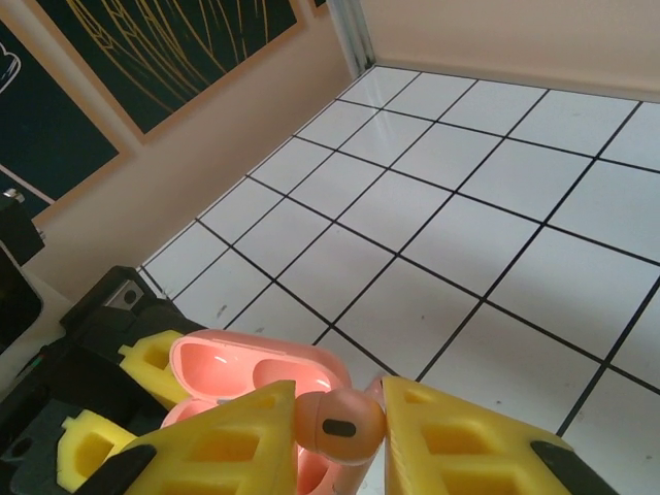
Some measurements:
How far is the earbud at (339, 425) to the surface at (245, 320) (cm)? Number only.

37.3

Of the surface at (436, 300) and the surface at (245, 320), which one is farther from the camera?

surface at (245, 320)

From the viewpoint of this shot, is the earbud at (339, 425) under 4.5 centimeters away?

No.

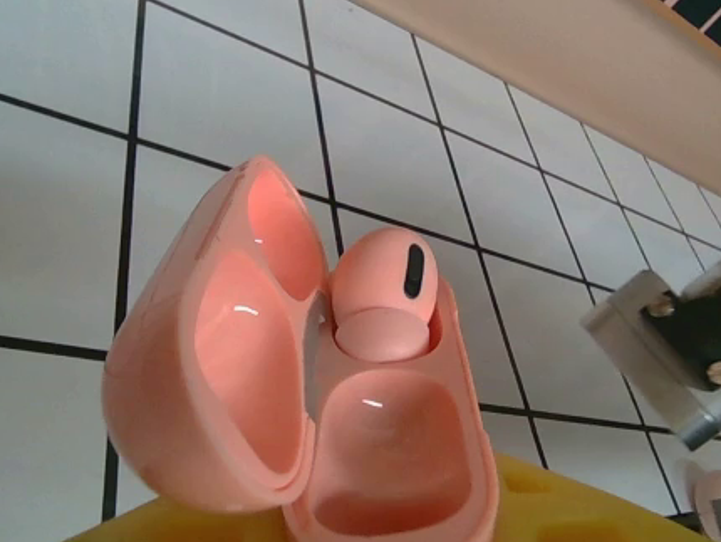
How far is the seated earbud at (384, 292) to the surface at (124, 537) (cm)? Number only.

4.1

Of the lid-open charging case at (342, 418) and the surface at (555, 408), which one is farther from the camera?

surface at (555, 408)

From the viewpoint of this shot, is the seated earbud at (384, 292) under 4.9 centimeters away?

No.

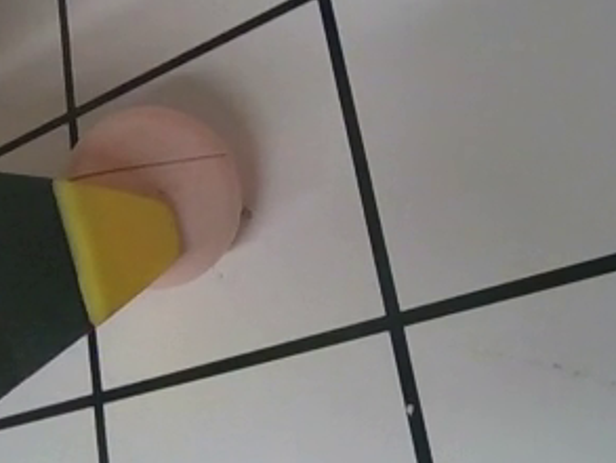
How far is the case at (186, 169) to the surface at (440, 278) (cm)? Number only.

7.4

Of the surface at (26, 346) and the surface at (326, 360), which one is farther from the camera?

surface at (326, 360)

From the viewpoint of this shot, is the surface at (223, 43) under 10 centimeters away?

No.

